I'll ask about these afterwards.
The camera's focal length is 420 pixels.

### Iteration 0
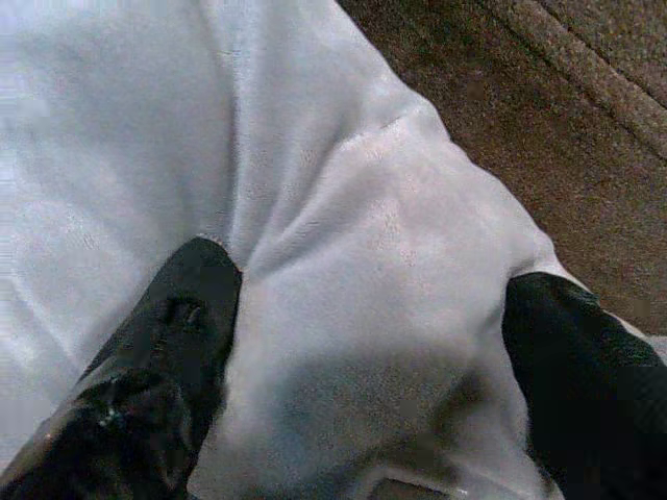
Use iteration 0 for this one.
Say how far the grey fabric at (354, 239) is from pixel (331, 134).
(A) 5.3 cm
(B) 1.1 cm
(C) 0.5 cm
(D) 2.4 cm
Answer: (D) 2.4 cm
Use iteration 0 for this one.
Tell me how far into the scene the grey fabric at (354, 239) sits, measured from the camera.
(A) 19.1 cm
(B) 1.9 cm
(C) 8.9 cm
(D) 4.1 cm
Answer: (C) 8.9 cm

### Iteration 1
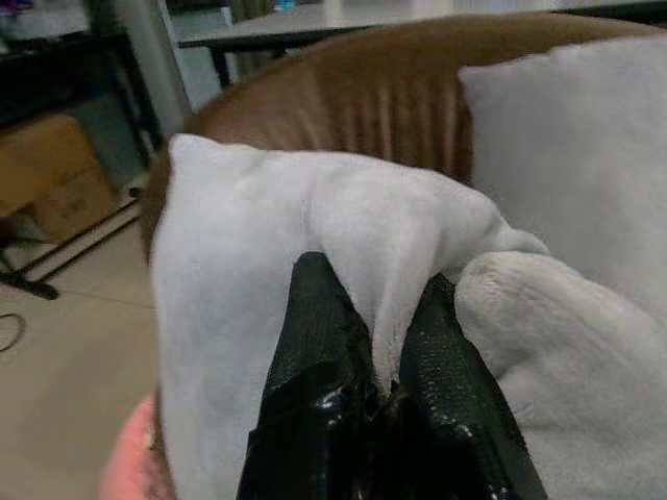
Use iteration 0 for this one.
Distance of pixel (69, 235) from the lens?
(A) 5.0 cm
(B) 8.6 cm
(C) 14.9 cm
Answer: (B) 8.6 cm
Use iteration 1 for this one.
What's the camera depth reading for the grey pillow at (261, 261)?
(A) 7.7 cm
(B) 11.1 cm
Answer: (B) 11.1 cm
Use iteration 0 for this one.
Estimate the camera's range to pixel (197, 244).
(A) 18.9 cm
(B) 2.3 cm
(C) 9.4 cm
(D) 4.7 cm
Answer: (C) 9.4 cm
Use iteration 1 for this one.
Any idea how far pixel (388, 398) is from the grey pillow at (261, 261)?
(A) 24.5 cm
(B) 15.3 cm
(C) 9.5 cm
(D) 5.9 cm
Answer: (D) 5.9 cm
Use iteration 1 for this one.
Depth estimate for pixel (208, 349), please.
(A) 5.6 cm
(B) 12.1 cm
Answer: (B) 12.1 cm
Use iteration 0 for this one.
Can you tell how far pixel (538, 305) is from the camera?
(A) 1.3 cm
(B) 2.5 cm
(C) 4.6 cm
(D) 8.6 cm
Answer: (D) 8.6 cm
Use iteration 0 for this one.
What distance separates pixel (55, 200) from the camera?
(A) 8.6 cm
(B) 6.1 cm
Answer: (A) 8.6 cm
